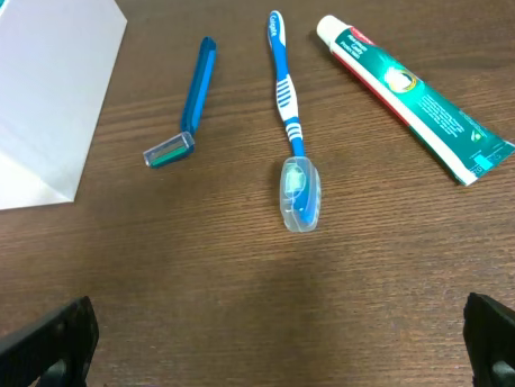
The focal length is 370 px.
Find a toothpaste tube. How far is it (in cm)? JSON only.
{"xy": [470, 150], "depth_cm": 19.1}
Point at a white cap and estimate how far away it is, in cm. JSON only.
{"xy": [331, 27], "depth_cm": 24.3}
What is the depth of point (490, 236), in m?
0.176
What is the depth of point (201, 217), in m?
0.216
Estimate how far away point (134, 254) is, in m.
0.213
